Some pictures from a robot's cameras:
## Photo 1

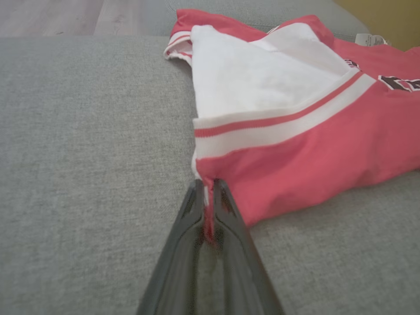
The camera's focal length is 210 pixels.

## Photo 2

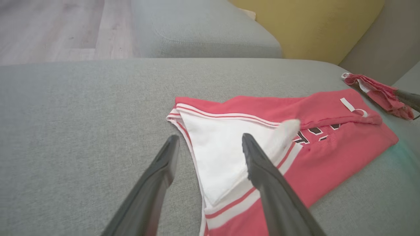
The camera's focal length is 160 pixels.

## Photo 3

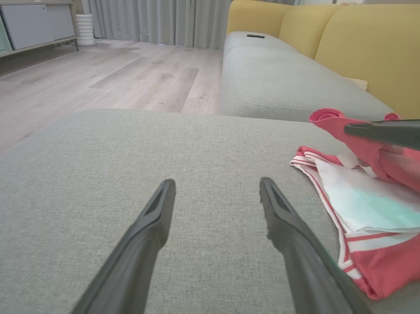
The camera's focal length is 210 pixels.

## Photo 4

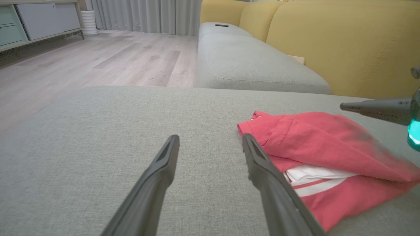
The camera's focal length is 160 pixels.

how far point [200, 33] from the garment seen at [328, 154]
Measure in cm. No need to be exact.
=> roughly 210 cm
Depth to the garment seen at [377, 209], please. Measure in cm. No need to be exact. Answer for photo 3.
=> roughly 21 cm
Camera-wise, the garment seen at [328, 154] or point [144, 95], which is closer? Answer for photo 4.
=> the garment seen at [328, 154]
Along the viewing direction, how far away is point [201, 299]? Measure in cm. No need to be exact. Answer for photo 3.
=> roughly 16 cm
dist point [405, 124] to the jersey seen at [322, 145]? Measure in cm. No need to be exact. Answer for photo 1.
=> roughly 7 cm
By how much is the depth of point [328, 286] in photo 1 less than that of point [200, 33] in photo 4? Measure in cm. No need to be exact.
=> 185 cm
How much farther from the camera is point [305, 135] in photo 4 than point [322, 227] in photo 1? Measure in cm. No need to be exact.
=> 12 cm
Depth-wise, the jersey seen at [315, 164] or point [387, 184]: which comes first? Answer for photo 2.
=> the jersey seen at [315, 164]
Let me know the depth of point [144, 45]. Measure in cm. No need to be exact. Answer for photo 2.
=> roughly 59 cm
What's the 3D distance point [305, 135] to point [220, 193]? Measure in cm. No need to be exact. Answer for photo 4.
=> roughly 14 cm
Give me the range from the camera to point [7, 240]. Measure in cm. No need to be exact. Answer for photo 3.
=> roughly 19 cm
